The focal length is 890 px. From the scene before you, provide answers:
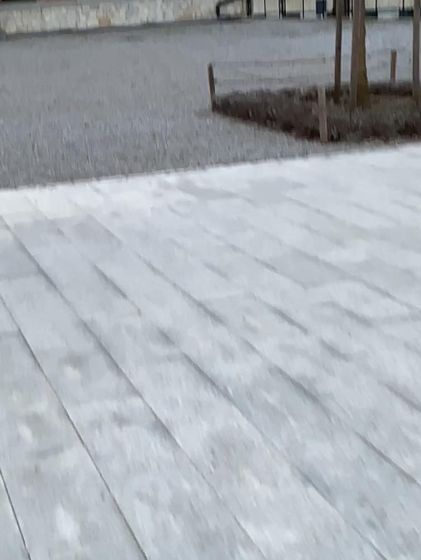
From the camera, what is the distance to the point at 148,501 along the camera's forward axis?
9.16 ft

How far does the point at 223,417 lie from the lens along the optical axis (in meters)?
3.33

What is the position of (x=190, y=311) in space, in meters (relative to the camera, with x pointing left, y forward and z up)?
(0.10, 4.38, -0.16)

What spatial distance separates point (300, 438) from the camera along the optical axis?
3171 mm

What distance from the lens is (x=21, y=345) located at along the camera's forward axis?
4.00 meters

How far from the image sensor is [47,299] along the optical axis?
4581 mm

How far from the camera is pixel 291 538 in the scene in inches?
103

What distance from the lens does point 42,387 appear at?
3.58m

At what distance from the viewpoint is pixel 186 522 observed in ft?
8.81

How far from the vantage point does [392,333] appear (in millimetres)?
4070
